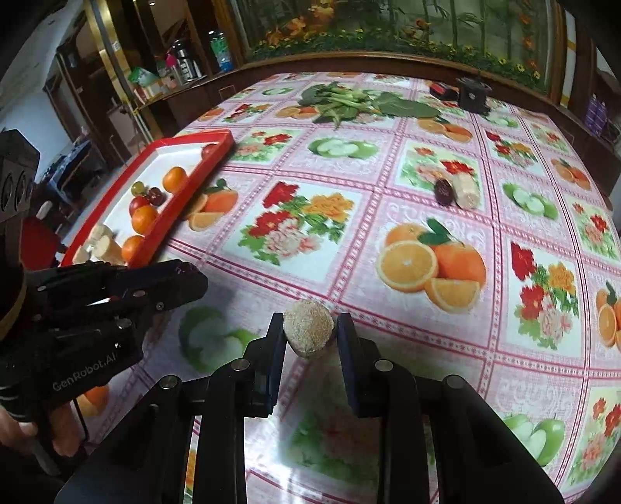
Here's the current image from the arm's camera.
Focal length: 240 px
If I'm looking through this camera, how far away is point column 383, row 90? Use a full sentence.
Measured from the camera, point column 383, row 90 is 37.9 centimetres away.
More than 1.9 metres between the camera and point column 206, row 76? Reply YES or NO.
NO
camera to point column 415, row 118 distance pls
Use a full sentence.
The camera sees point column 415, row 118 at a depth of 29.1 centimetres.
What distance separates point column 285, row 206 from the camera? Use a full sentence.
The estimated depth of point column 285, row 206 from the camera is 22.1 centimetres.
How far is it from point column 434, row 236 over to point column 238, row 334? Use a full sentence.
The distance separating point column 434, row 236 and point column 238, row 334 is roughly 17.0 centimetres.
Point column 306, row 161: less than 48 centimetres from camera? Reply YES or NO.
YES
